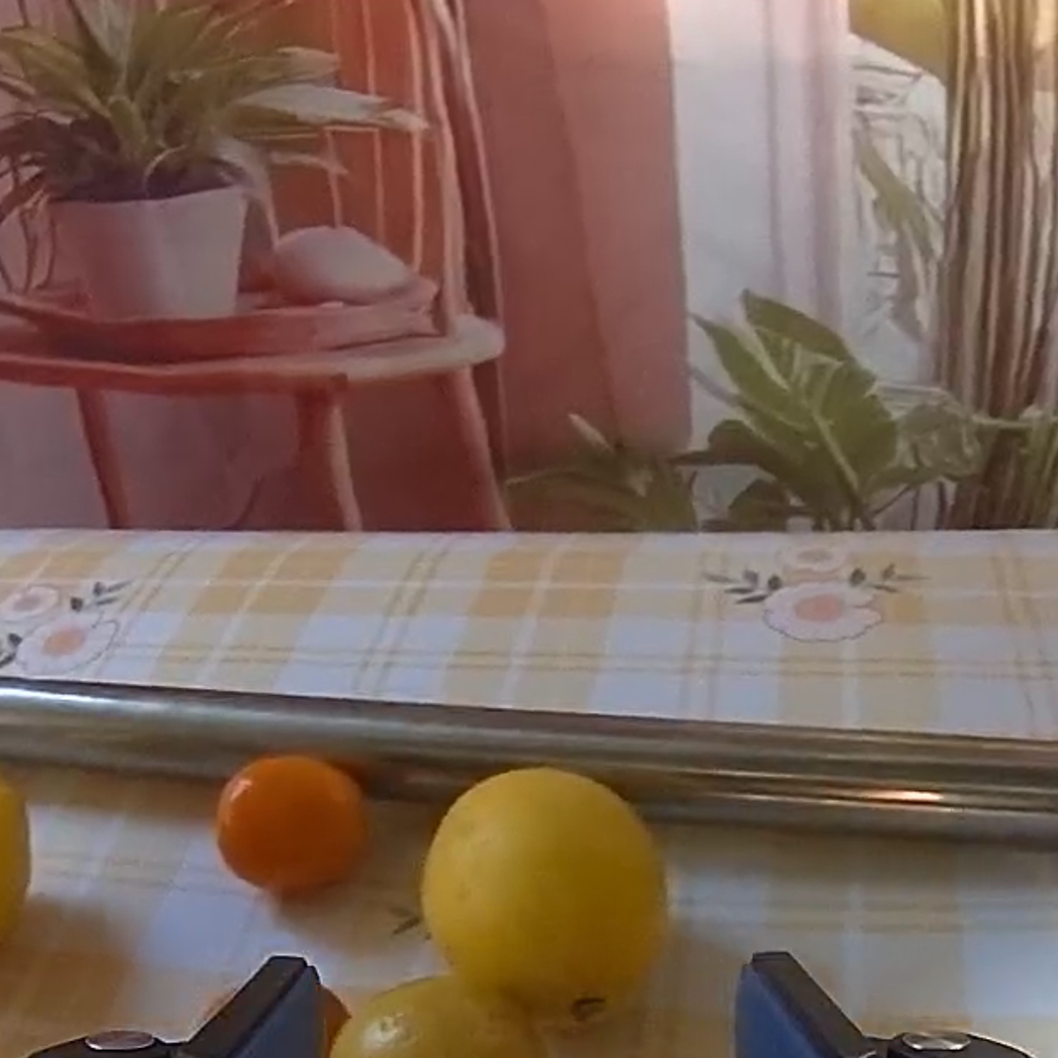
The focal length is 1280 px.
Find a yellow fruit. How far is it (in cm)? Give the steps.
Location: (546, 879)
Endpoints: (437, 831), (661, 948)
Span in the image = sqrt((661 - 437)^2 + (948 - 831)^2) = 253 px
Physical span ≈ 5.6 cm
Distance = focal length * physical span / span in the image = 1280 * 5.6 / 253 = 28.3 cm
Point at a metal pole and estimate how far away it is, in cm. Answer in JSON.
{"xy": [688, 772], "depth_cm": 32.5}
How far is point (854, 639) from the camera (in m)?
0.401
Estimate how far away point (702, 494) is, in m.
0.759
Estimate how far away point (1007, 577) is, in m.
0.422
